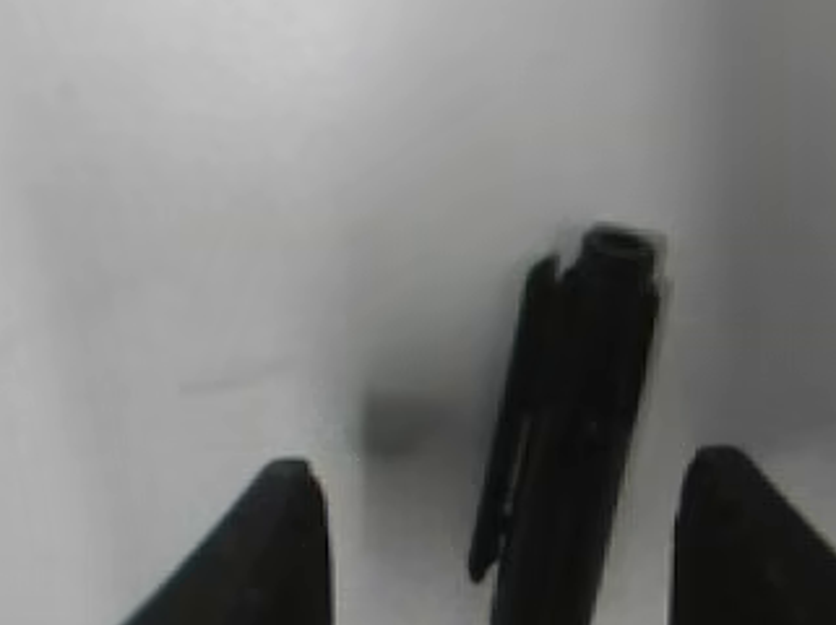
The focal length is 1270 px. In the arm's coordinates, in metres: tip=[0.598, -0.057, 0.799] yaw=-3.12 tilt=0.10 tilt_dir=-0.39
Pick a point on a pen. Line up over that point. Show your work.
Pen: pixel (561, 548)
Going straight down, the gripper lands at: (512, 504)
Error right in the picture ≈ 0.005 m
Error up in the picture ≈ -0.004 m
Picture right, in the arm's axes = (cos(yaw), sin(yaw)) = (cos(-3.12), sin(-3.12)) = (-1.000, -0.022)
Picture up, in the arm's axes = (-sin(yaw), cos(yaw)) = (0.022, -1.000)
Move = error right × picture right + error up × picture up = 0.005 × (-1.000, -0.022) + (-0.004) × (0.022, -1.000) = (-0.005, 0.004) m
Goal = tip + move = (0.598, -0.057) + (-0.005, 0.004) = (0.593, -0.053) m
Distance to move = √((-0.005)² + 0.004²) = 0.006 m
Lined up before moving (within 0.02 m)? 0.006 < 0.02, so yes
